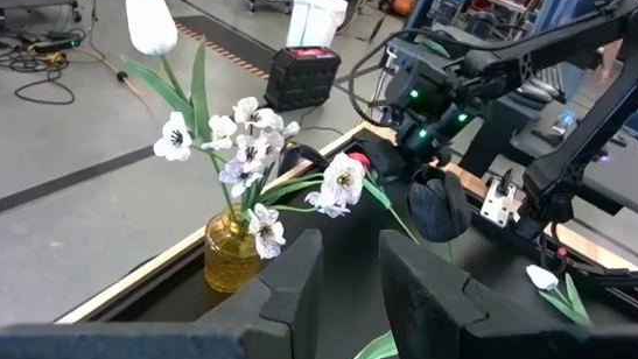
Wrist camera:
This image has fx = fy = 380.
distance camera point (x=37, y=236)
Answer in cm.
137.3 cm
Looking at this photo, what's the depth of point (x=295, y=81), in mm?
2528 mm
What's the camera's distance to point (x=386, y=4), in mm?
5409 mm
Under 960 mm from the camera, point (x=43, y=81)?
No
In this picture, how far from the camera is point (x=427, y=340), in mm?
72 mm
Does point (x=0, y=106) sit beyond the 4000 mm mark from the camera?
No
